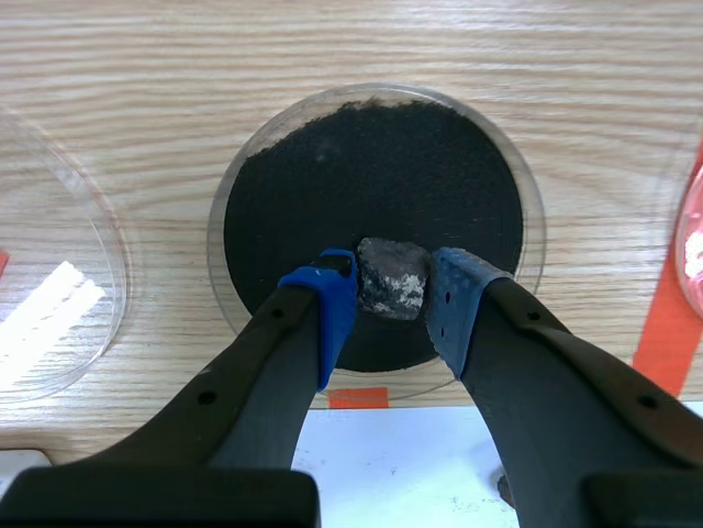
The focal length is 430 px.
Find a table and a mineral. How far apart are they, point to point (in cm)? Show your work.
Table: at (331, 45), depth ≈ 10.5 cm
Mineral: at (392, 278), depth ≈ 13.6 cm
Offset across the image ≈ 6.0 cm
Depth offset = 13.6 - 10.5 = 3.1 cm
Total distance = √(offset across the image² + depth offset²) = √(6.0² + 3.1²) = 6.8 cm
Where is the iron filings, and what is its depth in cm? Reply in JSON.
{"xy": [374, 177], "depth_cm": 11.6}
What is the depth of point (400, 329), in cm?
13.3
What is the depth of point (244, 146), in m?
0.114
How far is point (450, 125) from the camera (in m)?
0.112
